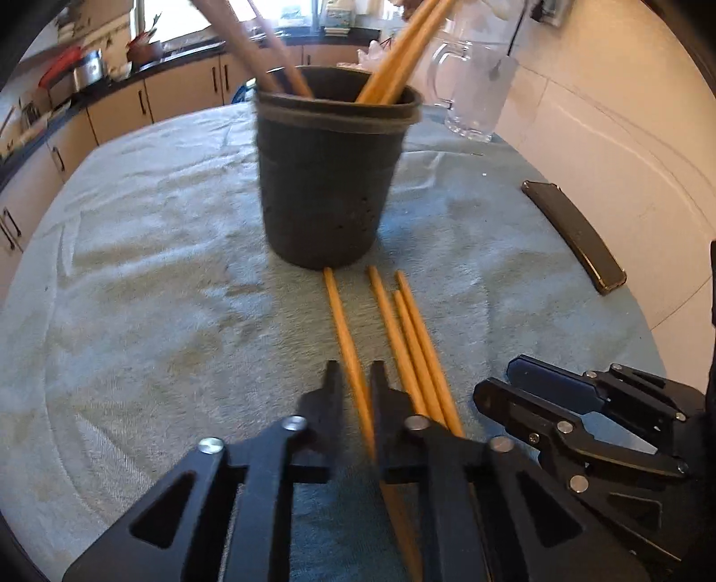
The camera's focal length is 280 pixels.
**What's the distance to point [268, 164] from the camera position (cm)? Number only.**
11.2

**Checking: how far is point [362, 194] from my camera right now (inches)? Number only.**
4.9

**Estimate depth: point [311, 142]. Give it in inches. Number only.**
3.7

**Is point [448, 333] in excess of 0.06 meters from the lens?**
yes

